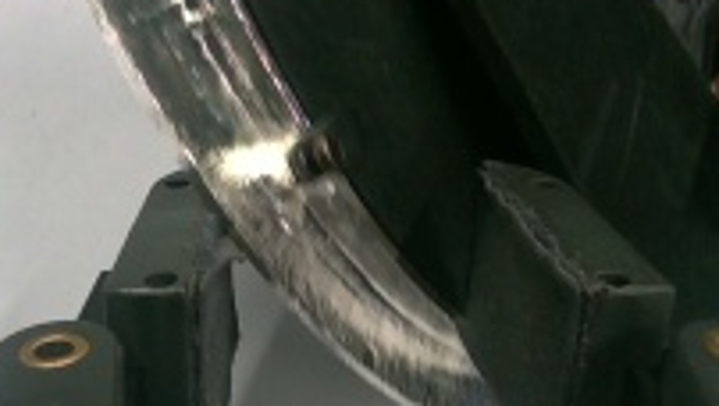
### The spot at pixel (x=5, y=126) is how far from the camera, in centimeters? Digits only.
15.3

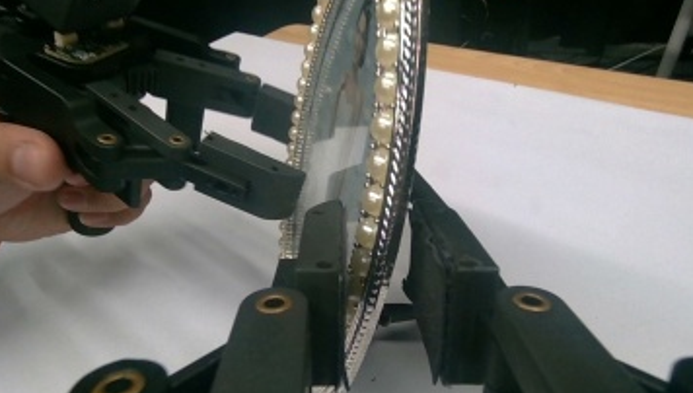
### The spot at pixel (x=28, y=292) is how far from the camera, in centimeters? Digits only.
25.5

